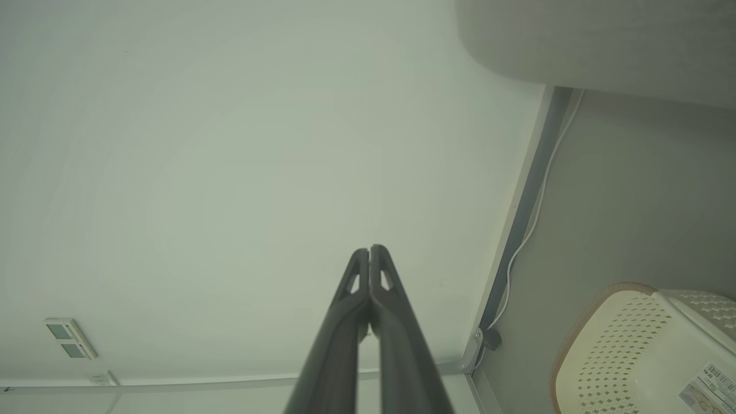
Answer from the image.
depth reading for the basket at column 632, row 345 (inches): 17.4
pixel column 149, row 156 depth estimate (inches): 23.4
pixel column 163, row 326 distance from viewpoint (inches): 32.7
Distance (the basket at column 632, row 345, pixel column 149, row 156) (inches): 38.4
pixel column 250, row 95 distance to camera (inches): 22.1
depth at pixel column 480, row 321 (inches): 38.2
